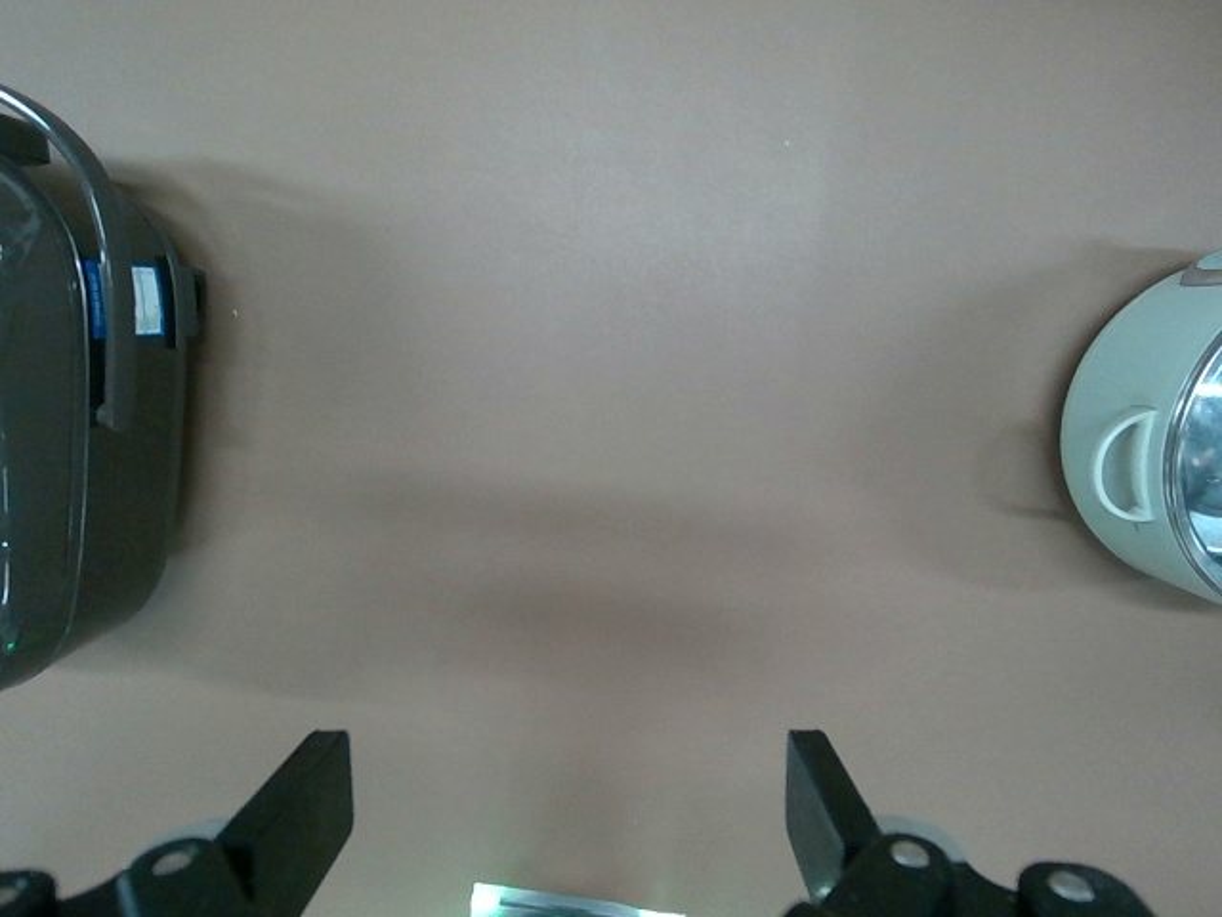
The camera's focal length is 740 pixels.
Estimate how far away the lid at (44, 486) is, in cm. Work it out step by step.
Real span ≈ 29.0 cm
Edges: (44, 197), (44, 665)
Span in pixels = 665 - 197 = 468 px
Distance = focal length · real span / span in pixels = 740 · 29.0 / 468 = 45.9 cm
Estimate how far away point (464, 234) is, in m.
0.56
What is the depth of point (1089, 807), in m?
0.63
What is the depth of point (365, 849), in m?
0.66
